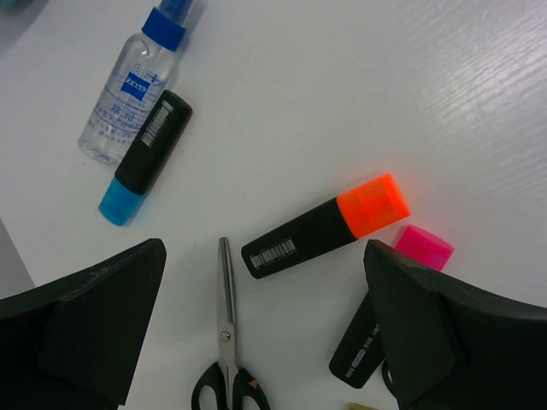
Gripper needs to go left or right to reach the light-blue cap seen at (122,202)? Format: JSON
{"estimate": "left"}
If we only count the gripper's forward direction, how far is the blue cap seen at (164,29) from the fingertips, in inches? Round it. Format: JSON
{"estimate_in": 5}
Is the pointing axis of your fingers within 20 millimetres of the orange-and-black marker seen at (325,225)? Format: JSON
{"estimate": false}
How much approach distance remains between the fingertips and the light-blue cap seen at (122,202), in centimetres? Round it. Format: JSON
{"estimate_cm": 7}
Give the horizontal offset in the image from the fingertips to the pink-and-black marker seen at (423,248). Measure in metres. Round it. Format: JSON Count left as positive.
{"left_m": -0.08}
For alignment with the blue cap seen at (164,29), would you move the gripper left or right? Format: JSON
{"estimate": "left"}
